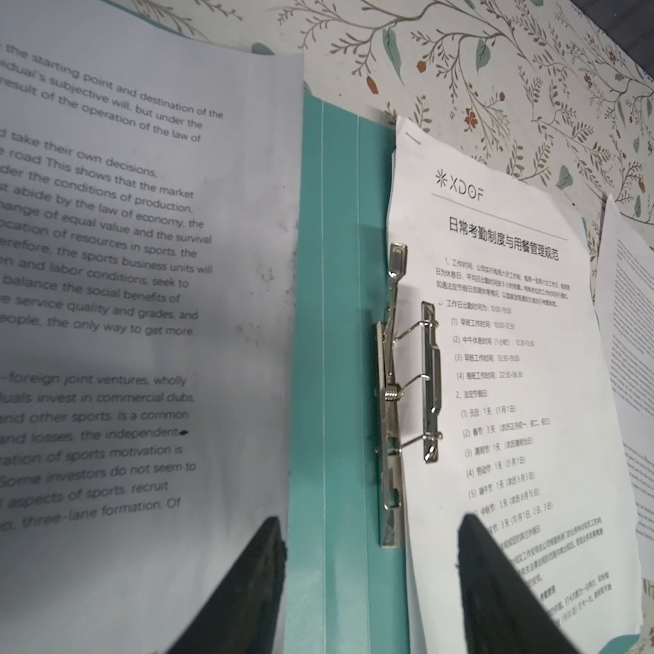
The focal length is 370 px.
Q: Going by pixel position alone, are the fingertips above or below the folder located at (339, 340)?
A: Below.
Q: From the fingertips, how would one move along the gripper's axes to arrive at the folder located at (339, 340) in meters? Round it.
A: Left 0.01 m, up 0.01 m, forward 0.09 m.
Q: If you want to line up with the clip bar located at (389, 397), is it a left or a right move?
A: Right.
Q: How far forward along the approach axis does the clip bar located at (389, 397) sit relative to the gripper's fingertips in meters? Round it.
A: 0.08 m.
